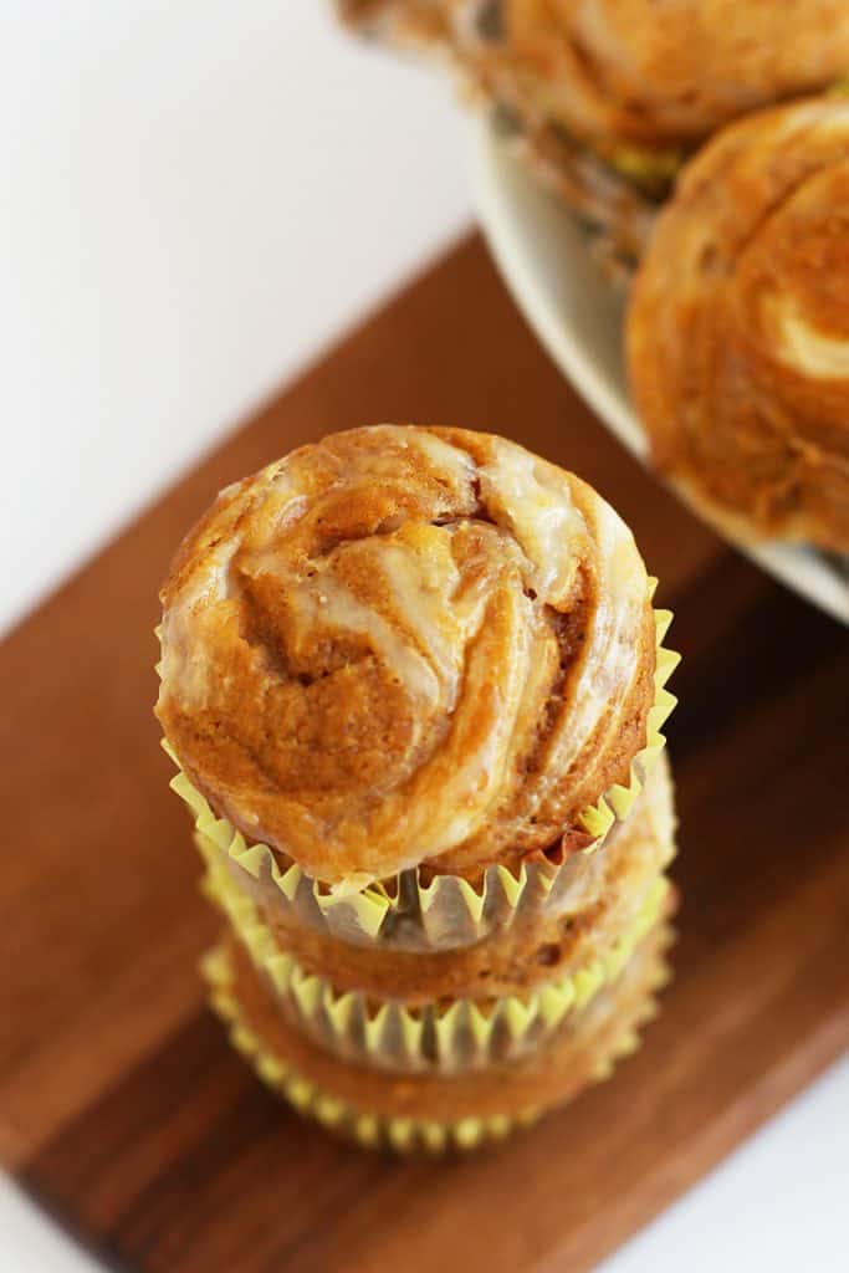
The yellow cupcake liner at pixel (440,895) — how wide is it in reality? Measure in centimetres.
6.0
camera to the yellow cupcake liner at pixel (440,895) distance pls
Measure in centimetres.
35.0
